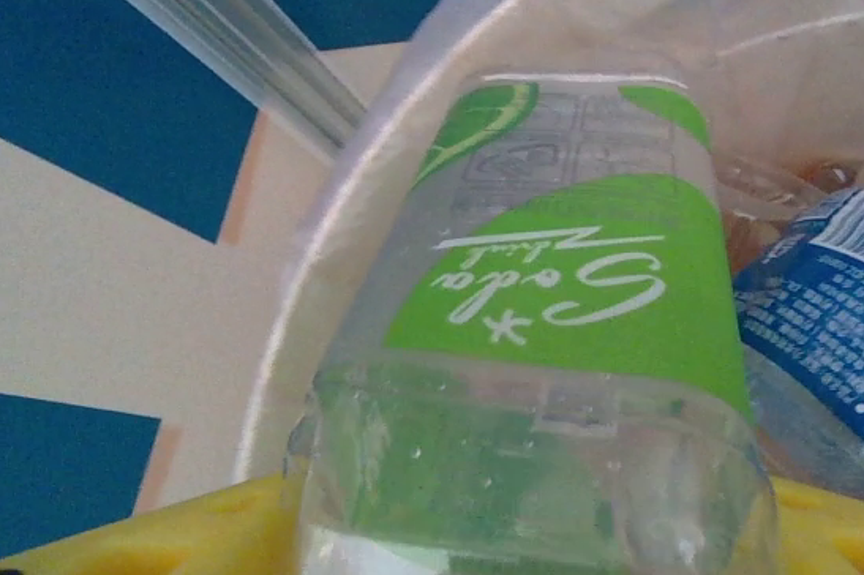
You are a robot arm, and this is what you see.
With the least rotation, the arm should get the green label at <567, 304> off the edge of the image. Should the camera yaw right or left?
left

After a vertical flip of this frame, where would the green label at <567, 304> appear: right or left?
right

